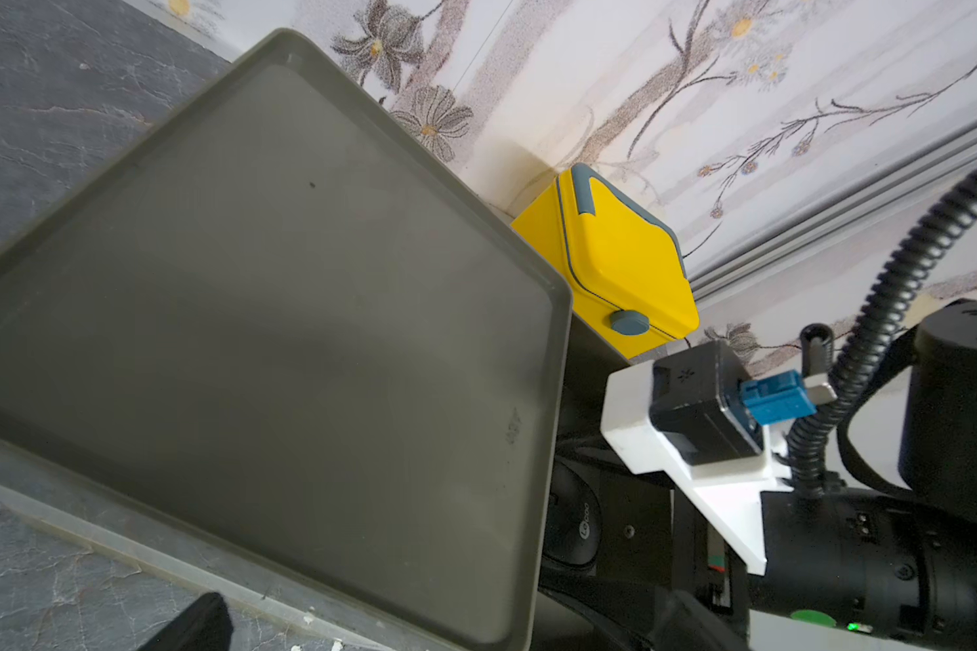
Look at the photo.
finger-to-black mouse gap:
18.1 cm
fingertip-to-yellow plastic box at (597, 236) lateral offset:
16.8 cm right
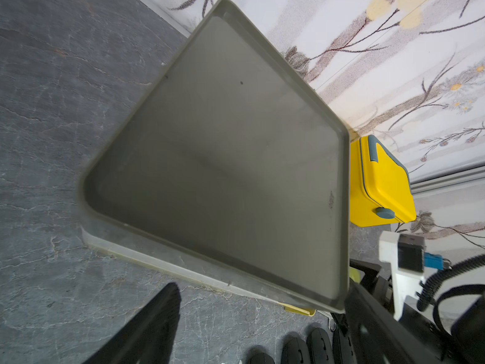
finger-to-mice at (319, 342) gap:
40.3 cm
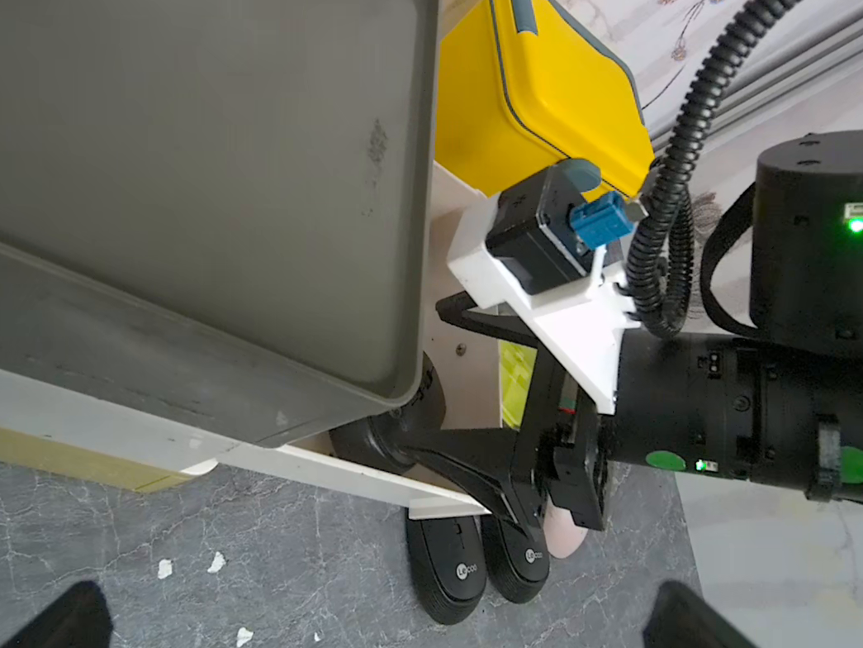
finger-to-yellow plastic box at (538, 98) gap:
43.0 cm
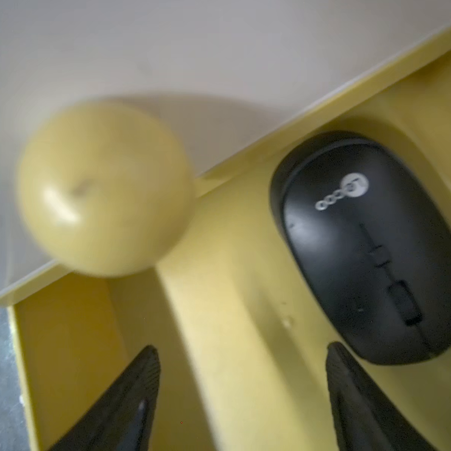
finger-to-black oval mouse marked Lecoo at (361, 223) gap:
7.0 cm
